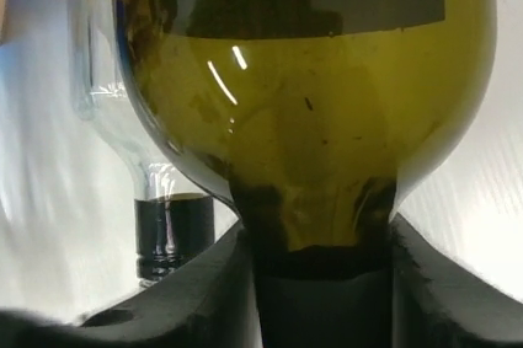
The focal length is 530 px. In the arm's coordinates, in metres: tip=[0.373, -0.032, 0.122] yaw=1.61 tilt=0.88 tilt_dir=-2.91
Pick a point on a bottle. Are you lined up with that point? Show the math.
Bottle: at (172, 203)
Where the gripper would land, going straight down: (322, 216)
Offset right in the image ≈ -0.063 m
Offset up in the image ≈ -0.001 m
Image right, in the arm's axes = (cos(yaw), sin(yaw)) = (cos(1.61), sin(1.61)) = (-0.039, 0.999)
Image up, in the arm's axes = (-sin(yaw), cos(yaw)) = (-0.999, -0.039)
Move = offset right × image right + offset up × image up = -0.063 × (-0.039, 0.999) + (-0.001) × (-0.999, -0.039) = (0.003, -0.063) m
Goal = tip + move = (0.373, -0.032) + (0.003, -0.063) = (0.376, -0.095) m
Length of the move = √(0.003² + (-0.063)²) = 0.063 m
Lined up (within 0.02 m)? 0.063 ≥ 0.02, so no
